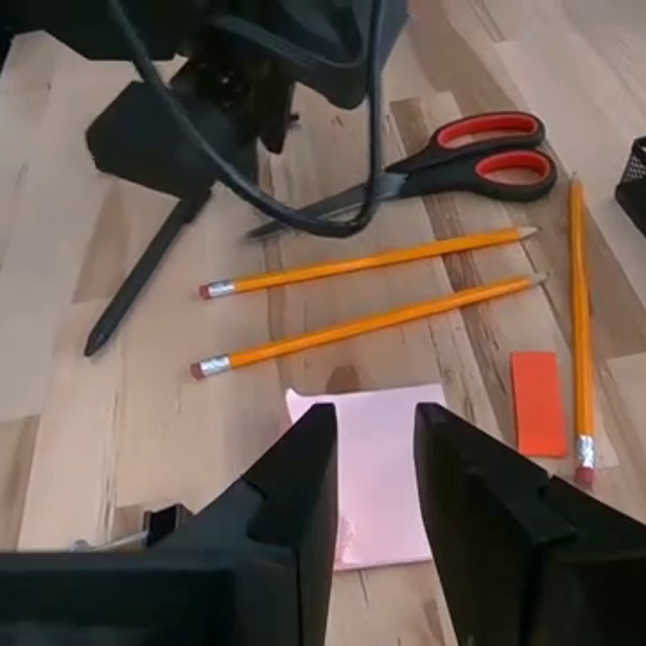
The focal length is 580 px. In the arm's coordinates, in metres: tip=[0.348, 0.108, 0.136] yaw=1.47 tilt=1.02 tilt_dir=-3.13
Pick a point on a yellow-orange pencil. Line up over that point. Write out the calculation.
Yellow-orange pencil: pixel (467, 296)
Where the gripper would land: (424, 598)
Error right in the image ≈ 0.036 m
Error up in the image ≈ 0.140 m
Image right, in the arm's axes = (cos(yaw), sin(yaw)) = (cos(1.47), sin(1.47)) = (0.101, 0.995)
Image up, in the arm's axes = (-sin(yaw), cos(yaw)) = (-0.995, 0.101)
Move = error right × image right + error up × image up = 0.036 × (0.101, 0.995) + 0.140 × (-0.995, 0.101) = (-0.136, 0.050) m
Target = tip + move = (0.348, 0.108) + (-0.136, 0.050) = (0.212, 0.158) m
Length of the move = √((-0.136)² + 0.050²) = 0.145 m
Lined up before moving (within 0.02 m)? 0.145 ≥ 0.02, so no
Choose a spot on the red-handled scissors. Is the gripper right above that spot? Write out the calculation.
Red-handled scissors: pixel (447, 167)
Where the gripper would land: (424, 598)
Error right in the image ≈ 0.039 m
Error up in the image ≈ 0.235 m
Image right, in the arm's axes = (cos(yaw), sin(yaw)) = (cos(1.47), sin(1.47)) = (0.101, 0.995)
Image up, in the arm's axes = (-sin(yaw), cos(yaw)) = (-0.995, 0.101)
Move = error right × image right + error up × image up = 0.039 × (0.101, 0.995) + 0.235 × (-0.995, 0.101) = (-0.230, 0.063) m
Target = tip + move = (0.348, 0.108) + (-0.230, 0.063) = (0.118, 0.171) m
Length of the move = √((-0.230)² + 0.063²) = 0.238 m
Lined up (within 0.02 m)? 0.238 ≥ 0.02, so no
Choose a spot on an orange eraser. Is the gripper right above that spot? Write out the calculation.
Orange eraser: pixel (542, 440)
Where the gripper would land: (424, 598)
Error right in the image ≈ 0.057 m
Error up in the image ≈ 0.061 m
Image right, in the arm's axes = (cos(yaw), sin(yaw)) = (cos(1.47), sin(1.47)) = (0.101, 0.995)
Image up, in the arm's axes = (-sin(yaw), cos(yaw)) = (-0.995, 0.101)
Move = error right × image right + error up × image up = 0.057 × (0.101, 0.995) + 0.061 × (-0.995, 0.101) = (-0.055, 0.063) m
Target = tip + move = (0.348, 0.108) + (-0.055, 0.063) = (0.293, 0.171) m
Length of the move = √((-0.055)² + 0.063²) = 0.084 m
Lined up (within 0.02 m)? 0.084 ≥ 0.02, so no
